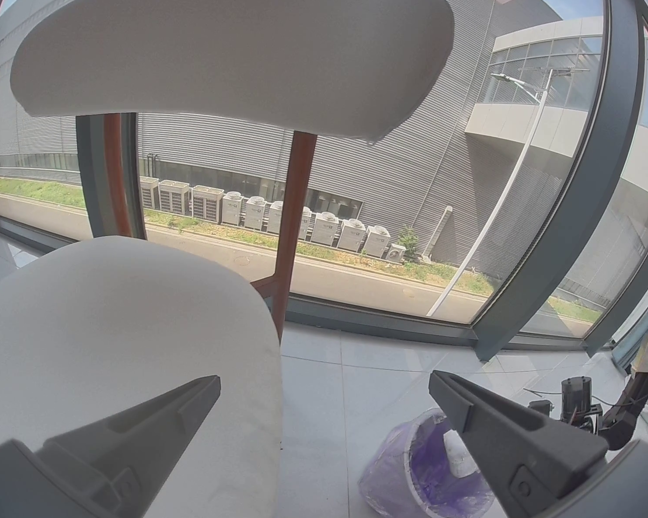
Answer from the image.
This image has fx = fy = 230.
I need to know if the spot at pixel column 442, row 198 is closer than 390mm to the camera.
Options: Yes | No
No
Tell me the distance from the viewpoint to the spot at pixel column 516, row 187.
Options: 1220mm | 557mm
557mm
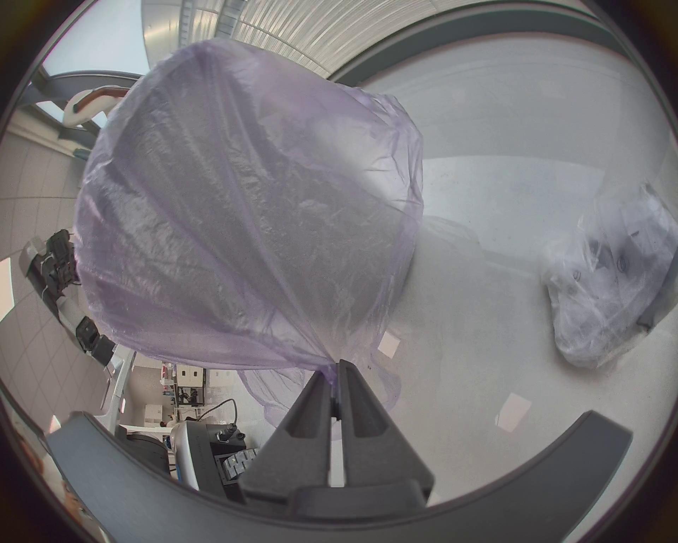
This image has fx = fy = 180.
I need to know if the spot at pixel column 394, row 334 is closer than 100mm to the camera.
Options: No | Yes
No
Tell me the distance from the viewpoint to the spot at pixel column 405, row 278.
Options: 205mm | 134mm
205mm
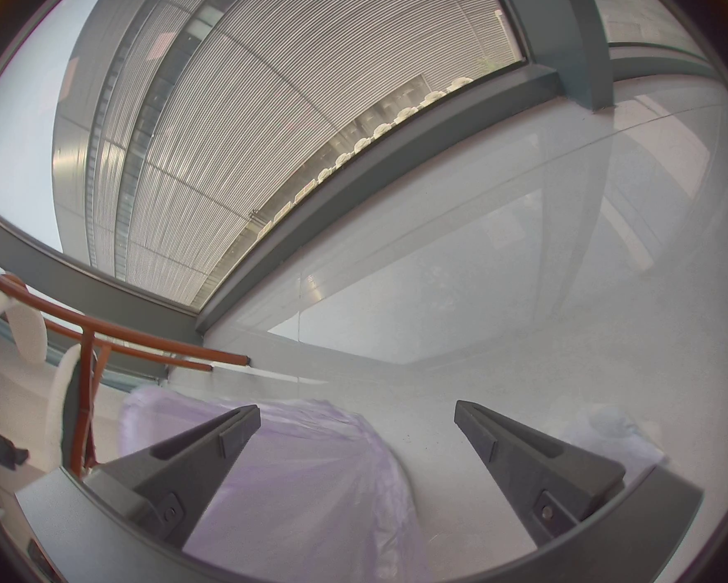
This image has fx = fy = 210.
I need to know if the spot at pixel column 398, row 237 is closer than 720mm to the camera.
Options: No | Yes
Yes
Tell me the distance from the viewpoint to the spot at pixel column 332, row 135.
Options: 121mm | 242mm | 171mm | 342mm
342mm
